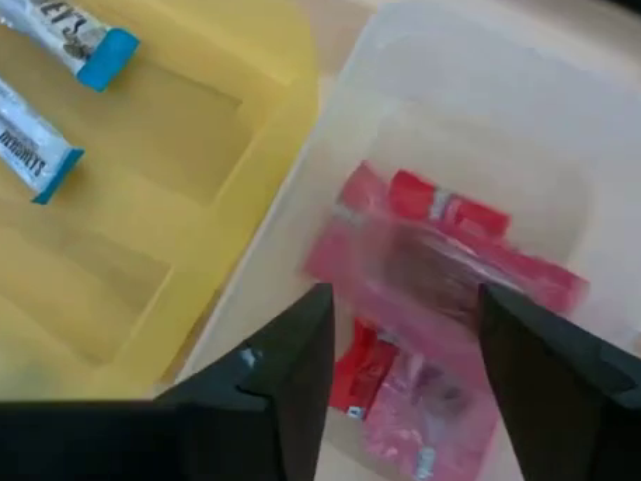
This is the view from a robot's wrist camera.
[request] The gripper needs to line up with the yellow tray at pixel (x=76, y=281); what side-to-side move does that take? Reply in plain English.
[reply] The left-right offset of the yellow tray with respect to the end effector is 15.8 cm to the left.
[request] How much further along its pointing direction must the tool tip go to reach the level of the yellow tray? Reply in plain English.
[reply] Only counting the approach direction, the yellow tray is forward of the fingertip plane by 10.7 cm.
